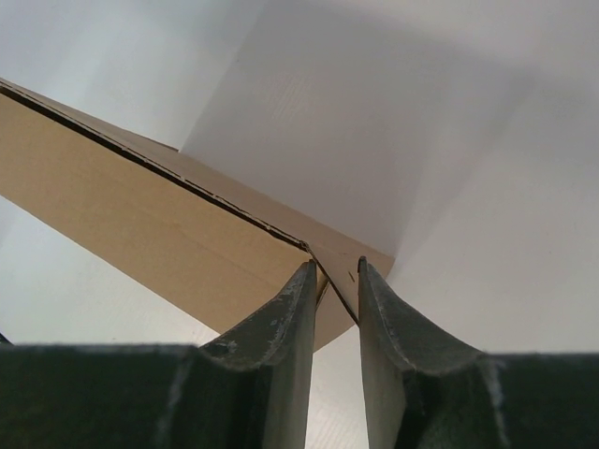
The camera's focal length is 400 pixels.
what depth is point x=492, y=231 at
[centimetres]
32.8 cm

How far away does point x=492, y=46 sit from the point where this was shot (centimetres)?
34.8 cm

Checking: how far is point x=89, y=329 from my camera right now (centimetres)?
46.3 cm

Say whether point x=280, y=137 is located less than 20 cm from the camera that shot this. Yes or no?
no

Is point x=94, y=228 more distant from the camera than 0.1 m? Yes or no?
yes

